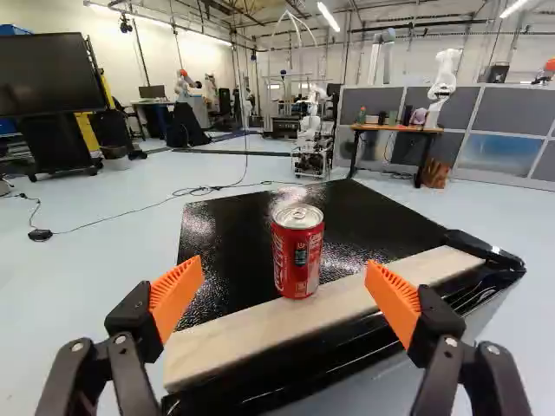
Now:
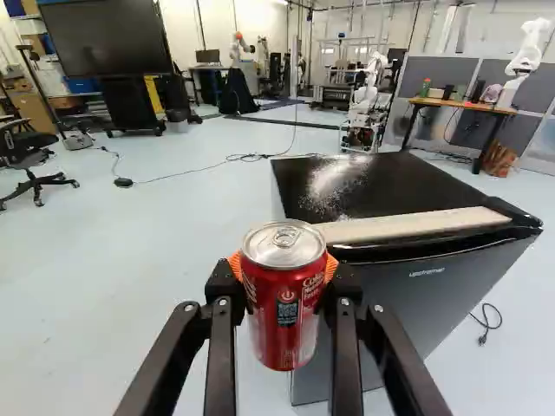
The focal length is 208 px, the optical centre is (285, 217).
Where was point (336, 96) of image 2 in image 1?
[286, 126]
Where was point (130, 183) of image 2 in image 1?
[48, 235]
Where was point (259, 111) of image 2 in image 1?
[211, 143]
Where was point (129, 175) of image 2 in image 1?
[48, 226]
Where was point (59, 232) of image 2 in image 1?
out of view
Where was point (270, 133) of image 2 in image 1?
[223, 163]
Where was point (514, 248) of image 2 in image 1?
[496, 298]
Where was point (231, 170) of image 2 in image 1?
[178, 206]
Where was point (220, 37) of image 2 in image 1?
[164, 74]
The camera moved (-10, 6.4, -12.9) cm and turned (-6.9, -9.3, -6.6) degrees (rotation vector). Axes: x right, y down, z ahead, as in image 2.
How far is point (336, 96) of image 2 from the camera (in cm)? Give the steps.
Match in image 1: (286, 126)
Lens distortion: small
Without the rotation = (286, 126) rotated by (6.9, 9.3, 6.6) degrees = (334, 95)
Disparity in x = 334 - 336 = -2 px, too small to triangulate
Estimated depth ≈ 541.5 cm
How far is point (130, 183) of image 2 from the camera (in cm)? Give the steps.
Match in image 1: (48, 235)
Lens distortion: too large to triangulate
Estimated depth ≈ 216.1 cm
